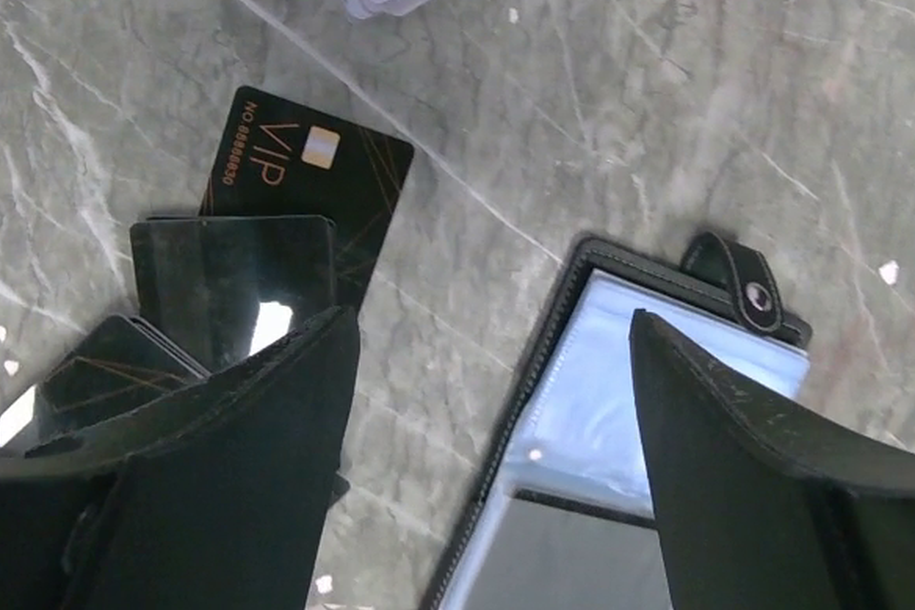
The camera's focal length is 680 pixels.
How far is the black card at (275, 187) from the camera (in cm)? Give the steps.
True size: about 5.3 cm
Edges: (214, 166), (388, 228)
Apparent size = sqrt((388 - 214)^2 + (228 - 166)^2) = 185 px
Distance = focal length * true size / apparent size = 680 * 5.3 / 185 = 19.5 cm
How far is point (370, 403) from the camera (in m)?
0.224
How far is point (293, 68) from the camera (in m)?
0.195
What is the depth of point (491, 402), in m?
0.236
